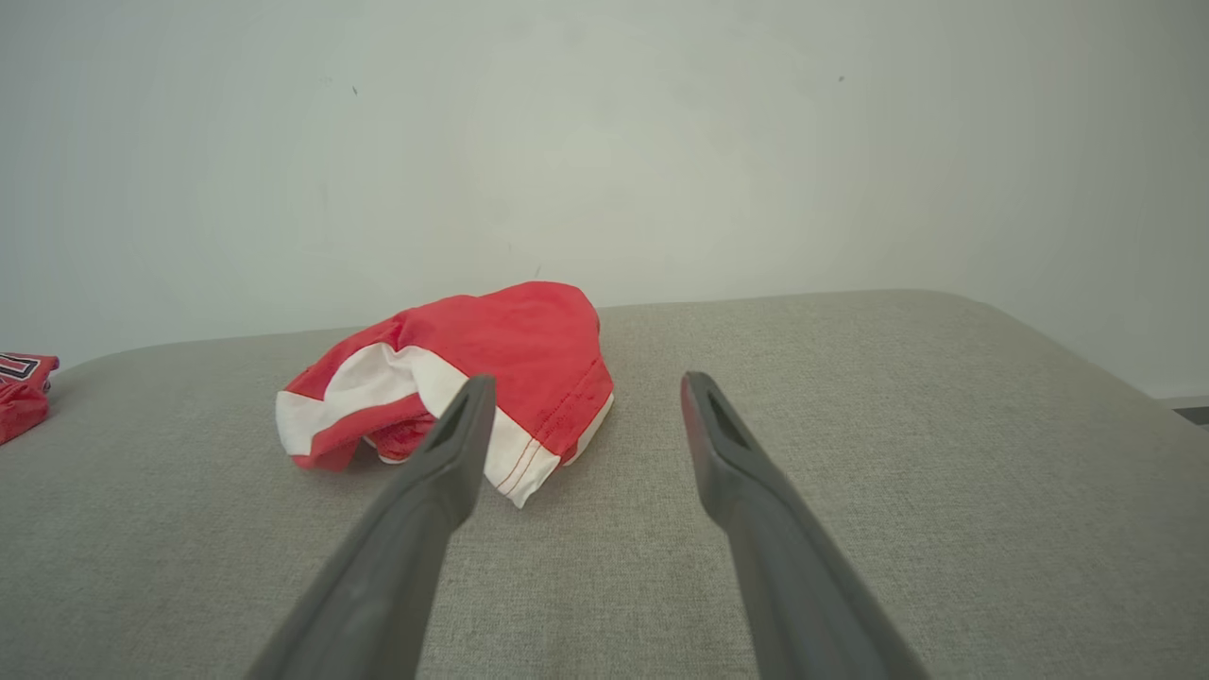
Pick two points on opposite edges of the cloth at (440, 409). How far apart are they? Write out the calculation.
Real span ≈ 19.3 cm
Opposite edges: (281, 441), (610, 377)
Span in the image = √((610 - 281)² + (441 - 377)²) = 335 px
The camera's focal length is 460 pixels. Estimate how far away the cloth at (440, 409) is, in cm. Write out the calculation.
Depth = focal length · real span / span in the image = 460 · 19.3 / 335 = 26.5 cm
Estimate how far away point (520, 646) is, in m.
0.186
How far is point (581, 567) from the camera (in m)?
0.213
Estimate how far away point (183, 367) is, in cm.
43.6
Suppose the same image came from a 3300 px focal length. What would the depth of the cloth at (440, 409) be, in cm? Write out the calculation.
Depth = focal length · real span / span in the image = 3300 · 19.3 / 335 = 190.1 cm
